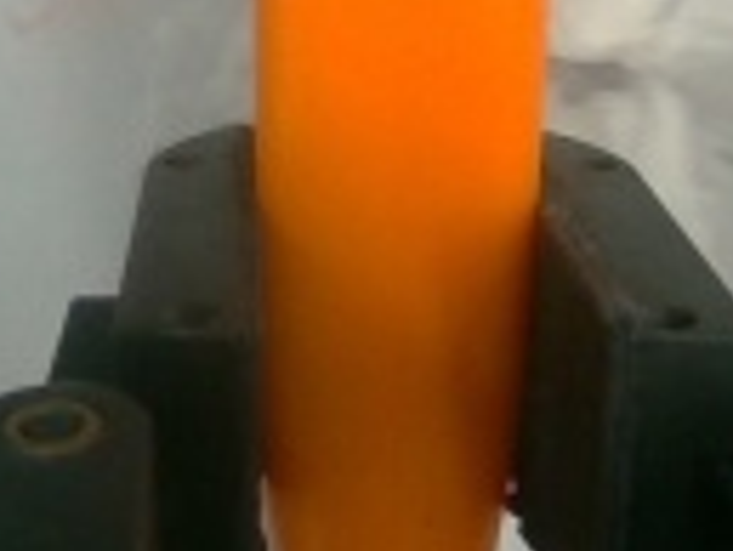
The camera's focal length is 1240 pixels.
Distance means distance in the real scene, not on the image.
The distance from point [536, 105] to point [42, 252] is 13.1 cm.
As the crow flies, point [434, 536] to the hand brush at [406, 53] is 3.7 cm.
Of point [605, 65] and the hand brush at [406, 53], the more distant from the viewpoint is point [605, 65].
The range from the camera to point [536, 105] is 9.1 cm.
